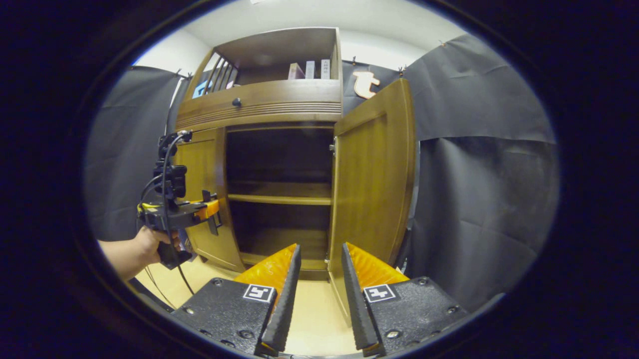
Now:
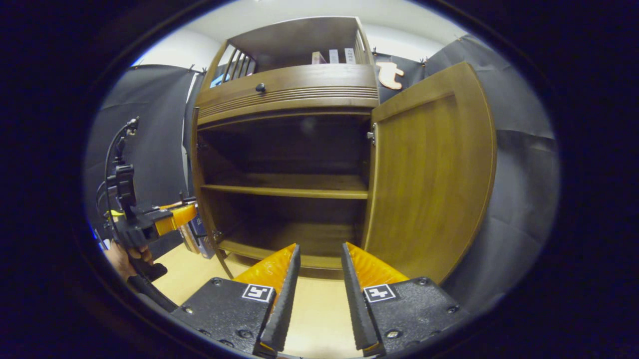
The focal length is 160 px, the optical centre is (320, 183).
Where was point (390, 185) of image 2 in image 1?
[345, 193]
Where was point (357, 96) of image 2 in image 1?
[322, 111]
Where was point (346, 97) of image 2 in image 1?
[312, 113]
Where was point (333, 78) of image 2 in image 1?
[303, 94]
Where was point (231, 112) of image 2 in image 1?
[211, 124]
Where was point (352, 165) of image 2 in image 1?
[324, 173]
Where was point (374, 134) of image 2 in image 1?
[335, 147]
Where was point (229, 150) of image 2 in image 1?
hidden
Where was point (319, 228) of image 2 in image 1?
[293, 232]
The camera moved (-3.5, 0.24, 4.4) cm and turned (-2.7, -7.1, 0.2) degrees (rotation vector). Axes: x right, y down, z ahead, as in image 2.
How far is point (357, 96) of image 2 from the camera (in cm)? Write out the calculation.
Match in image 1: (322, 111)
Lens distortion: too large to triangulate
Estimated depth ≈ 30.8 cm
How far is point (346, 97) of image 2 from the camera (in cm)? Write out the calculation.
Match in image 1: (312, 113)
Lens distortion: too large to triangulate
Estimated depth ≈ 31.0 cm
